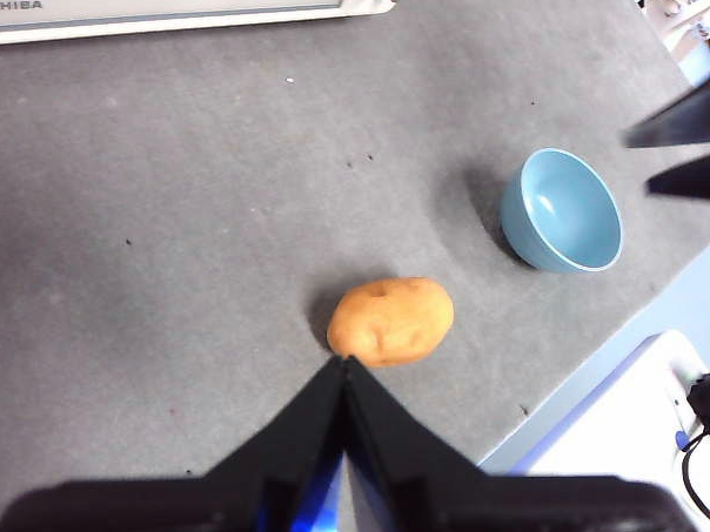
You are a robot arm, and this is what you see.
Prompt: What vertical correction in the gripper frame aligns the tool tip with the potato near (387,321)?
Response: Down 8.5 cm

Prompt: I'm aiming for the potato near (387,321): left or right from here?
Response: Right

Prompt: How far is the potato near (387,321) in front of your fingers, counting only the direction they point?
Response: 20.9 cm

